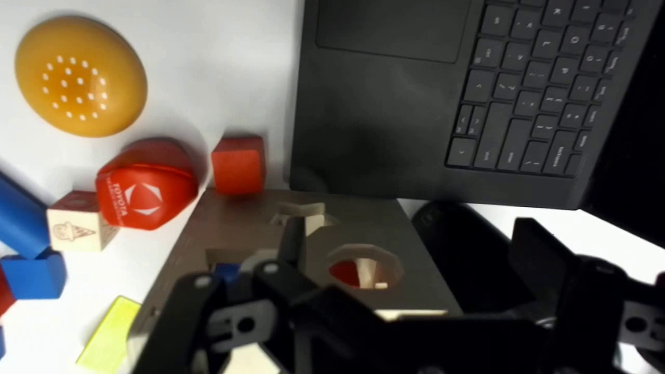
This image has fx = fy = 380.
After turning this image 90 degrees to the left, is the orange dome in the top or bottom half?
Bottom
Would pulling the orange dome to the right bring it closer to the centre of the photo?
Yes
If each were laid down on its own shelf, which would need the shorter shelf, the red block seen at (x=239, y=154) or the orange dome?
The red block
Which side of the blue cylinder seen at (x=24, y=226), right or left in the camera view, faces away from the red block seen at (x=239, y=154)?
Left
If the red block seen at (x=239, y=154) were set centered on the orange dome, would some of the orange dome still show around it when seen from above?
Yes
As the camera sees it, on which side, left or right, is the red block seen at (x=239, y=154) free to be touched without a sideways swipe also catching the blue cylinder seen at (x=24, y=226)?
Right
